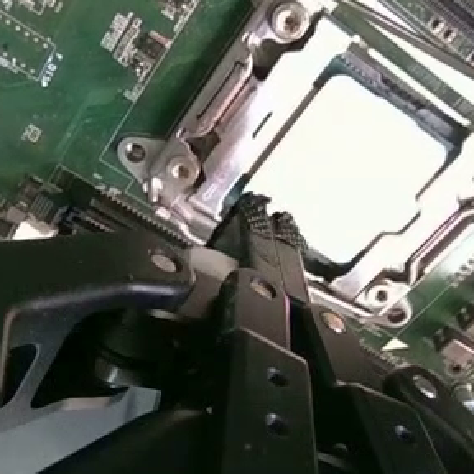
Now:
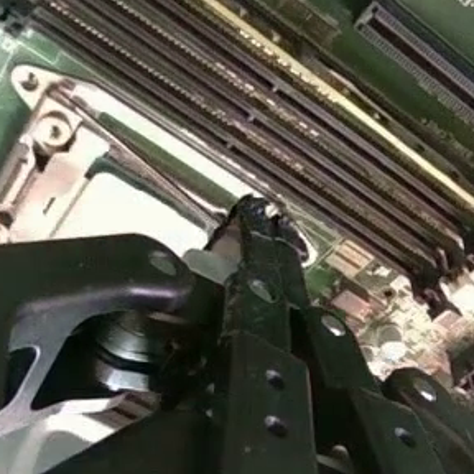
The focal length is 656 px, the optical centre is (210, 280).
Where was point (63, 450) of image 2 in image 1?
hidden
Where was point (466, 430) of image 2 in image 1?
on the gripper
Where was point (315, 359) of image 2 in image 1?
on the gripper
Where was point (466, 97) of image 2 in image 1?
out of view
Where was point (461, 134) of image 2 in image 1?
out of view
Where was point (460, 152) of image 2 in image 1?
out of view
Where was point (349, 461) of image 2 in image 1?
on the gripper
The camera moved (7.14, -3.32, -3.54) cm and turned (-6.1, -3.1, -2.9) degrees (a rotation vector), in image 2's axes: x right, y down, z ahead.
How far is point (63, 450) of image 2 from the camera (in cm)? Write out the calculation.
Same point in image 1: hidden, so can't triangulate
Estimated depth ≈ 25.6 cm
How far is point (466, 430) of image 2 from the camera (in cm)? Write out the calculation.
Same point in image 1: it moves with the camera, so can't triangulate
Estimated depth ≈ 10.9 cm
